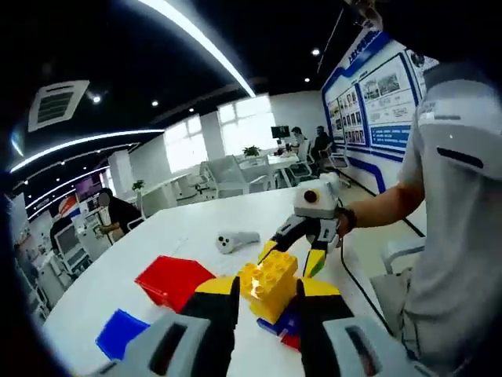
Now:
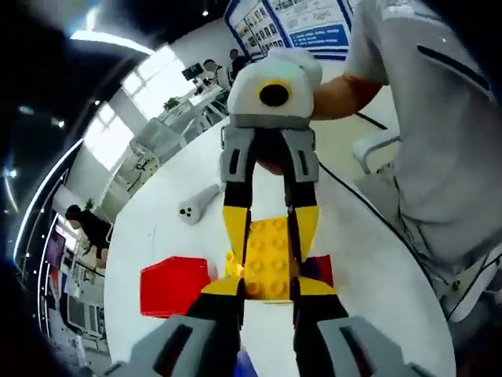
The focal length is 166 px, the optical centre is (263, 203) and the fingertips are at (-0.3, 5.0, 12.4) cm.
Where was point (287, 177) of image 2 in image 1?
[314, 239]
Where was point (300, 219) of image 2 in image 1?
[310, 256]
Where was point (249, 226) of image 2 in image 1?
[272, 254]
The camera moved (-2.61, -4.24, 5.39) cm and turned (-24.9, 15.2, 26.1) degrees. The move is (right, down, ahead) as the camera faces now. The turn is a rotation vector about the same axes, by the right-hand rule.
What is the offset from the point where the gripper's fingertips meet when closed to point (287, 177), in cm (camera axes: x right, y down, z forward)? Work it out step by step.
Match in image 1: (314, 239)
Lens distortion: too large to triangulate
Depth ~ 15.5 cm
Right of the camera = (x - centre x) * depth / focal length = (287 - 263) * 15.5 / 166 = 2.2 cm
Down from the camera = (y - centre y) * depth / focal length = (177 - 203) * 15.5 / 166 = -2.4 cm
From the fingertips = (right, down, depth) - fingertips = (2.2, -2.4, 15.5) - (-0.3, 5.0, 12.4) = (2.5, -7.4, 3.1) cm
Between the fingers? no
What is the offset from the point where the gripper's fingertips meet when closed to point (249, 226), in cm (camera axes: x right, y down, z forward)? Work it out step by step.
Match in image 1: (272, 254)
Lens distortion: small
With the camera's turn undone = (272, 254) rotated by (24.9, -15.2, -26.1) degrees = (234, 183)
Disparity in y = 183 - 226 = -43 px
Pixels from centre = 183 - 203 = -20 px
Depth = (focal length * move down - pixels from centre * move ahead) / disparity = (166 * (-4.24) - (-20) * 5.39) / (-43) = (-703.84 - (-107.8)) / (-43) = -596.04 / (-43) = 13.9 cm
Right of the camera = (x - centre x) * depth / focal length = (249 - 263) * 13.9 / 166 = -1.2 cm
Down from the camera = (y - centre y) * depth / focal length = (226 - 203) * 13.9 / 166 = 1.9 cm
From the fingertips = (right, down, depth) - fingertips = (-1.2, 1.9, 13.9) - (-0.3, 5.0, 12.4) = (-0.9, -3.1, 1.5) cm
Between the fingers? no
